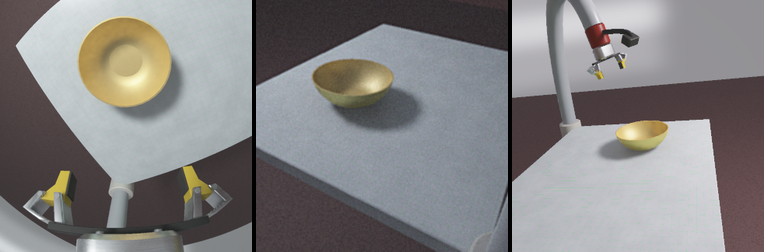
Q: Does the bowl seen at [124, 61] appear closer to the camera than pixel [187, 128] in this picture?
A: Yes.
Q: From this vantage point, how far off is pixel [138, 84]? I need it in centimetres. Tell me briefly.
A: That's 30.2 cm.
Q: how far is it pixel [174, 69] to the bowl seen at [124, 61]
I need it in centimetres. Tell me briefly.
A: roughly 11.0 cm
